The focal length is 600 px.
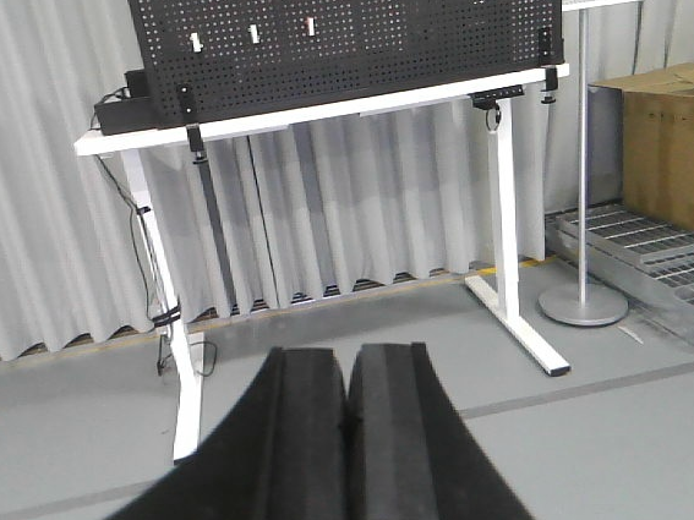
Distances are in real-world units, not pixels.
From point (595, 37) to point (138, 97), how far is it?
1756mm

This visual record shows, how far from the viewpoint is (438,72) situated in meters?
1.423

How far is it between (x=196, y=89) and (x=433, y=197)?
1.167 meters

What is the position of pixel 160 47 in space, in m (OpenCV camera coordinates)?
(-0.402, -0.460, 1.292)

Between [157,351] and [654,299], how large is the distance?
163.6 cm

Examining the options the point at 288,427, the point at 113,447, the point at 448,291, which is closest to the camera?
the point at 288,427

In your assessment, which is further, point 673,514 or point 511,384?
point 511,384

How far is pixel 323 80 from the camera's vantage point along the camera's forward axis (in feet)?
4.520

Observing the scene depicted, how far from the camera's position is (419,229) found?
7.507 ft

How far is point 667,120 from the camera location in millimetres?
1977

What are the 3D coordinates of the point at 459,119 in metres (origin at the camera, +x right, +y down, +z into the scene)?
(0.408, -0.511, 2.174)

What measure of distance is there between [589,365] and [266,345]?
1.022 metres

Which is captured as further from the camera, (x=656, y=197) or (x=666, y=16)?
(x=666, y=16)

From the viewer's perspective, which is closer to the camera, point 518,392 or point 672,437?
point 672,437

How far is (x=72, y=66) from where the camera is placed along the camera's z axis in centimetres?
191.6

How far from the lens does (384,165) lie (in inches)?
87.06

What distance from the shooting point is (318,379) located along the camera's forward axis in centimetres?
10.6

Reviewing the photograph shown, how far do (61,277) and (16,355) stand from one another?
12.56 inches

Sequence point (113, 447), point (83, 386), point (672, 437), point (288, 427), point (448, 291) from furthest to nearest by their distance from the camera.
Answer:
point (448, 291) → point (83, 386) → point (113, 447) → point (672, 437) → point (288, 427)

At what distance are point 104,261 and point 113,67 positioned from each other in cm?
67.2

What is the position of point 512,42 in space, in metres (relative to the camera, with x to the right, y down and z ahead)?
(0.395, -0.522, 1.432)

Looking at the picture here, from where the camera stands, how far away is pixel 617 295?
203.3 centimetres

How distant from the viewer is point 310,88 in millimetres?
1379
